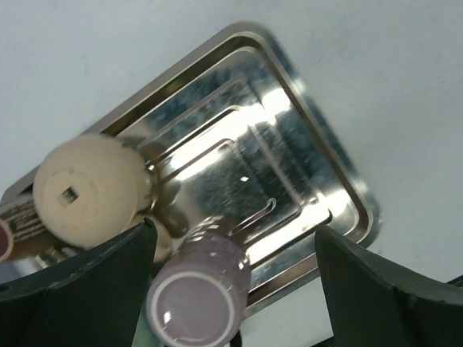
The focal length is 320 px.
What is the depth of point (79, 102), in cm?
32.7
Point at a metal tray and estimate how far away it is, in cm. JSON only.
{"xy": [342, 183], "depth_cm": 32.1}
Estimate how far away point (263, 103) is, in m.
0.314
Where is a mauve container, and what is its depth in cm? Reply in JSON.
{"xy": [199, 299], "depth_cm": 25.7}
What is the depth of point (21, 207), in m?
0.283
